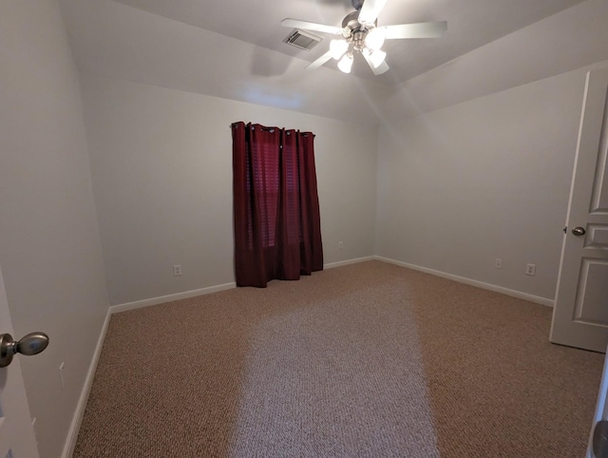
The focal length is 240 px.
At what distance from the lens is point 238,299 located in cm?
283

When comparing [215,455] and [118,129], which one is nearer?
[215,455]

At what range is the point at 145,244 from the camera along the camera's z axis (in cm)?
263

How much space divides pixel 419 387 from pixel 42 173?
2.32m

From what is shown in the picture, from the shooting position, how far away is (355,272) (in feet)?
12.5

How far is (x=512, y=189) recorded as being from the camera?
279cm

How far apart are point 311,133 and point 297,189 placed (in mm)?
825

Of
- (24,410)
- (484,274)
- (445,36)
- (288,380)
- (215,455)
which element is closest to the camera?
(24,410)

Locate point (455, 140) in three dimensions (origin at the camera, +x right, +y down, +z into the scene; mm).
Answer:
(2009, -1178, 3236)

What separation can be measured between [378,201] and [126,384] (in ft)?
13.2

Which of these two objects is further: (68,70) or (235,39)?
(235,39)

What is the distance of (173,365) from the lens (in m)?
1.73

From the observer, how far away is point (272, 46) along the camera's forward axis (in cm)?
237

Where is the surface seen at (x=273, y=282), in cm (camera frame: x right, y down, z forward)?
(-42, 74, 336)

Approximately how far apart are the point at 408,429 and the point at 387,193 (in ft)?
11.5

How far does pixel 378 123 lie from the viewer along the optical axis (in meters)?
4.15

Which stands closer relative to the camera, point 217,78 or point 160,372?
point 160,372

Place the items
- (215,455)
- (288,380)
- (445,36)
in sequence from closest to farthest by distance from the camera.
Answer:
1. (215,455)
2. (288,380)
3. (445,36)

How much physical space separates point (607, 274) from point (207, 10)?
359 cm

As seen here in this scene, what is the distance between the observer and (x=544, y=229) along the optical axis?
261 cm

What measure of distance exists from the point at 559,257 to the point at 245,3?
374cm

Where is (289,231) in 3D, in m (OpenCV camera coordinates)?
(-0.21, 0.03, 3.46)

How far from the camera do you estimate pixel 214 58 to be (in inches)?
94.3
